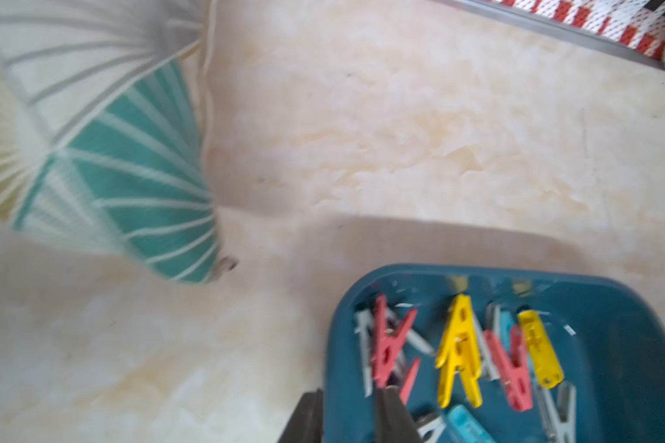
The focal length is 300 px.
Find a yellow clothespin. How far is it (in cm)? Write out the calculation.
Pixel: (457, 355)
Edge pixels: (438, 350), (478, 350)
Apparent size = 478 − 438 = 40 px
True size ≈ 3.0 cm
Distance from the camera = focal length × true size ÷ apparent size = 300 × 3.0 ÷ 40 = 22.5 cm
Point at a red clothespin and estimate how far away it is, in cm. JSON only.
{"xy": [513, 366], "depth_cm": 22.6}
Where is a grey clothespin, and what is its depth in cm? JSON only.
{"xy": [557, 413], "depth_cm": 23.1}
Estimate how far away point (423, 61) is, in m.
0.325
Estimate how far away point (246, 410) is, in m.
0.204
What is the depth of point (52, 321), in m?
0.197
